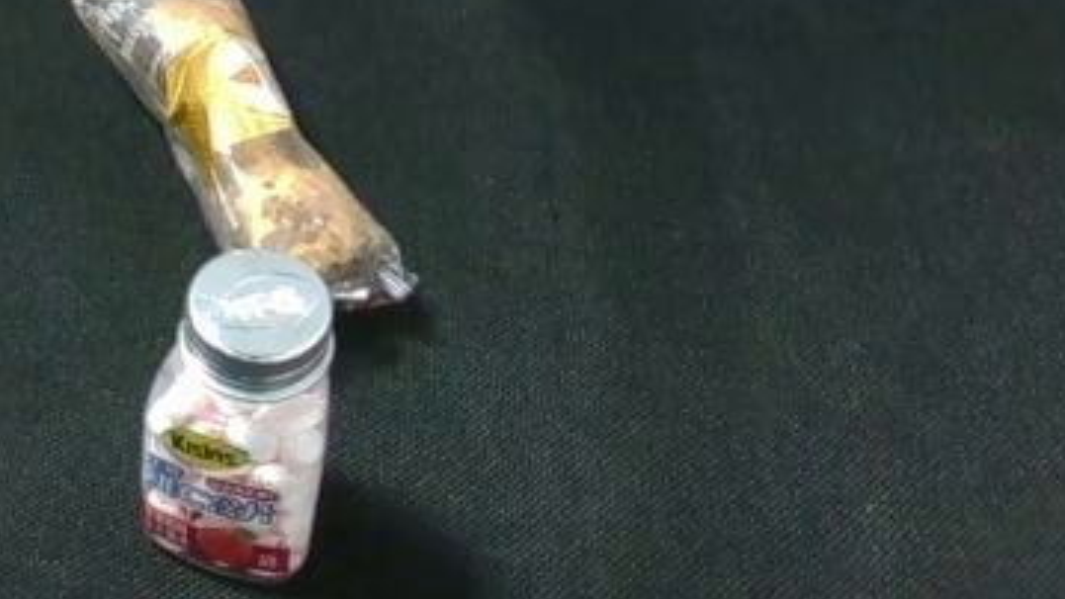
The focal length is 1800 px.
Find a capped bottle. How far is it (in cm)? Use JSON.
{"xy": [238, 431], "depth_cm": 38.5}
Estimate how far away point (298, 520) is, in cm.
41.1
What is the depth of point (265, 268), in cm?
38.4
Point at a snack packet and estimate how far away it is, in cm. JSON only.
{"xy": [238, 137], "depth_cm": 47.3}
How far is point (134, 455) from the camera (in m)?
0.45
